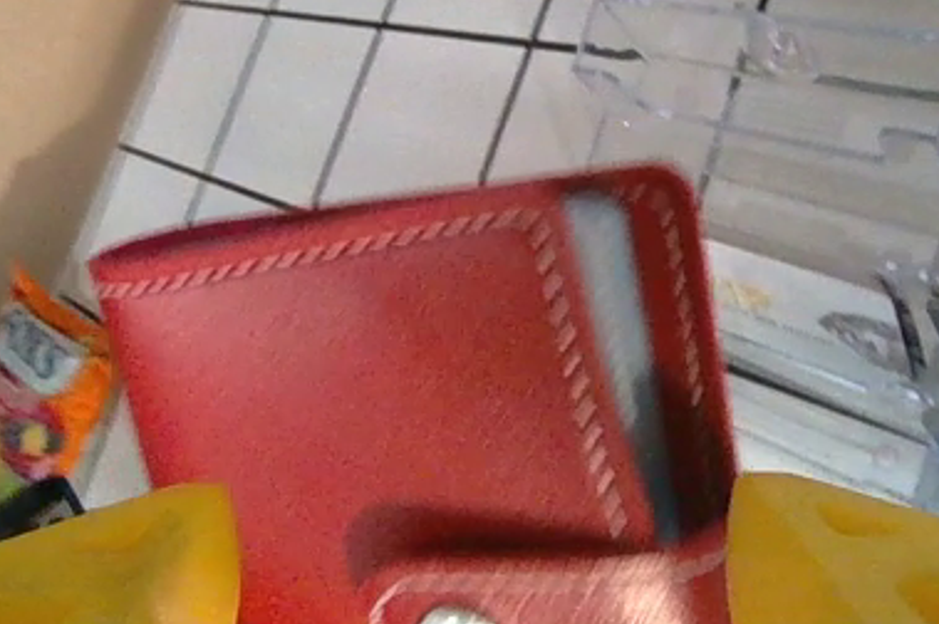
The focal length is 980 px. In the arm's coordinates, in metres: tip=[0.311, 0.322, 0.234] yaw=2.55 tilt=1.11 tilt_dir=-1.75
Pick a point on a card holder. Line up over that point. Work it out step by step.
Card holder: pixel (407, 434)
Going straight down, the gripper lands at: (602, 553)
Offset right in the image ≈ -0.016 m
Offset up in the image ≈ 0.013 m
Image right, in the arm's axes = (cos(yaw), sin(yaw)) = (cos(2.55), sin(2.55)) = (-0.830, 0.558)
Image up, in the arm's axes = (-sin(yaw), cos(yaw)) = (-0.558, -0.830)
Move = offset right × image right + offset up × image up = -0.016 × (-0.830, 0.558) + 0.013 × (-0.558, -0.830) = (0.006, -0.020) m
Target = tip + move = (0.311, 0.322) + (0.006, -0.020) = (0.317, 0.302) m
Length of the move = √(0.006² + (-0.020)²) = 0.021 m
Lined up already (within 0.02 m)? 0.021 ≥ 0.02, so no
